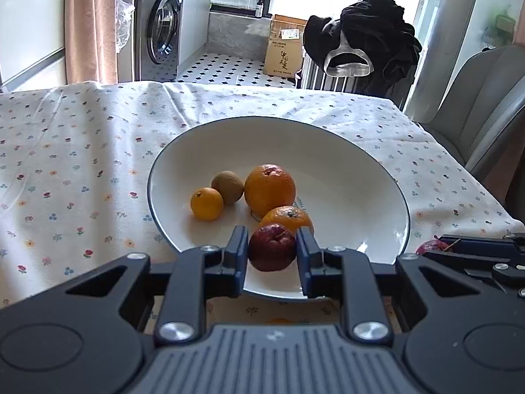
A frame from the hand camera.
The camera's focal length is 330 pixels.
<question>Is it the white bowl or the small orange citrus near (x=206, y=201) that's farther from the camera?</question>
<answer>the white bowl</answer>
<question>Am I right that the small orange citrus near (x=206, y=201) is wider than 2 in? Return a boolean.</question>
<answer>false</answer>
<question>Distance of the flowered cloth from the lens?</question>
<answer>9.8 in</answer>
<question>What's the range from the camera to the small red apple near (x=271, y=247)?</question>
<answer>5.2 in</answer>
